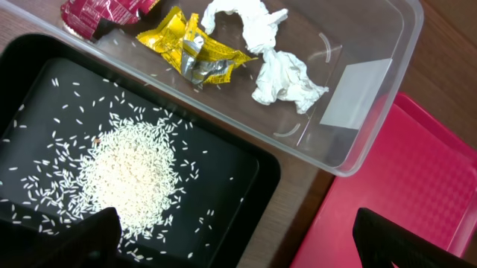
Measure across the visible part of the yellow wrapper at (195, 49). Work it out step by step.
Physical size ≈ 8.9 cm
Edge pixels: (162, 22), (230, 78)
Size in pixels = √((230 - 162)² + (78 - 22)²) = 88 px
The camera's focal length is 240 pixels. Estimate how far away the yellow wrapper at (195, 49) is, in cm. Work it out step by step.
Distance from the camera = focal length × physical size / size in pixels = 240 × 8.9 / 88 = 24.3 cm
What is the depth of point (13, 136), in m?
0.225
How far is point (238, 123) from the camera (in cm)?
23.7
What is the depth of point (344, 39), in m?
0.306
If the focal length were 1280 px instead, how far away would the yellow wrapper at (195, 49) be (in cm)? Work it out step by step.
Distance from the camera = focal length × physical size / size in pixels = 1280 × 8.9 / 88 = 129.5 cm
